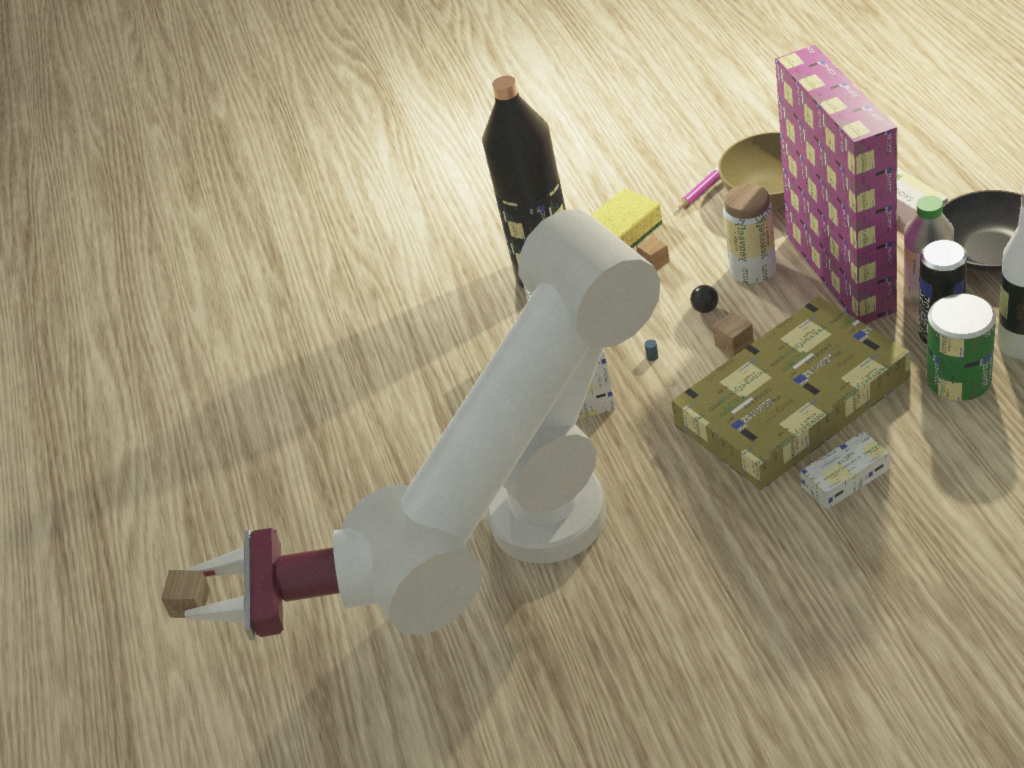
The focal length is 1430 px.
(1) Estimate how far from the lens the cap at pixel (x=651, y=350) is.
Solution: 181cm
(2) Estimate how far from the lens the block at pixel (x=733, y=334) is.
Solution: 178cm
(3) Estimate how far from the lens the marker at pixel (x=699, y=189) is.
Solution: 203cm
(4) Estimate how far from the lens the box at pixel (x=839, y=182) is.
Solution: 168cm
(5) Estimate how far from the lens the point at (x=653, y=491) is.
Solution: 167cm
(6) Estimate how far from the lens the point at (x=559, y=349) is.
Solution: 143cm
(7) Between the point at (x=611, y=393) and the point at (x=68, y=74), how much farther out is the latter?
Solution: 89cm
